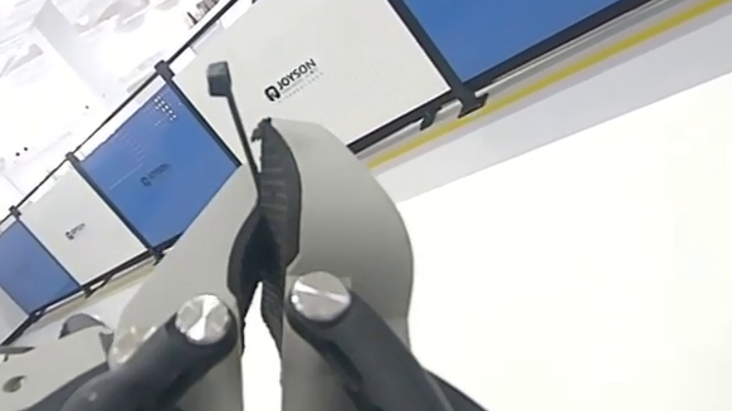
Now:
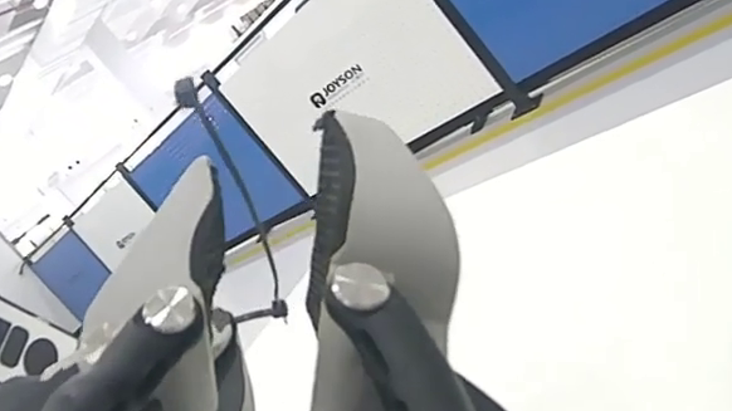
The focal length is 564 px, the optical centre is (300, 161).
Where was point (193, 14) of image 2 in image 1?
out of view
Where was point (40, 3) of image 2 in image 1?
out of view
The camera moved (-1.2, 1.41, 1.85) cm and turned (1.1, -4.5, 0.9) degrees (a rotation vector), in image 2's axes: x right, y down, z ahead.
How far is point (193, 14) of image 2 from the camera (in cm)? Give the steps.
Match in image 1: out of view, so can't triangulate
Estimated depth ≈ 601.0 cm
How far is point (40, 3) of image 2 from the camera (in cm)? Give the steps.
Match in image 1: out of view, so can't triangulate
Estimated depth ≈ 542.7 cm
